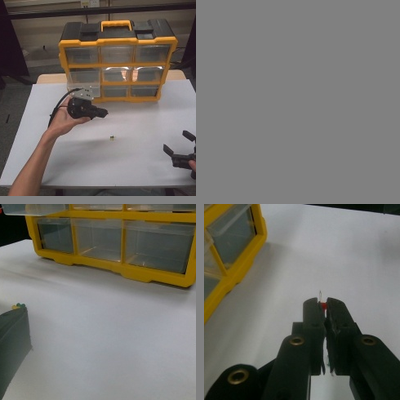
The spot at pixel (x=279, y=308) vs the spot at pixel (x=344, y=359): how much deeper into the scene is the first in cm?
19.8 cm

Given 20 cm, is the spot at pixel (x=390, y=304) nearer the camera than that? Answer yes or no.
No

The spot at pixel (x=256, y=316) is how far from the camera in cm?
26.4 cm

